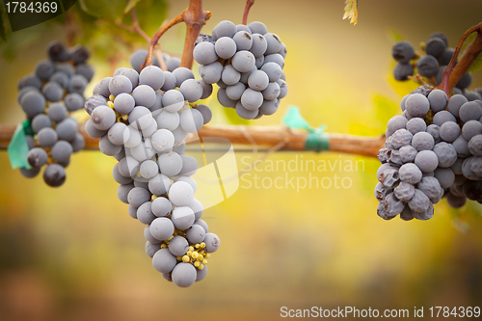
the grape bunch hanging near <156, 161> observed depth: 275 mm
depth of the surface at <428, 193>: 264 mm
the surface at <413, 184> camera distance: 266 mm
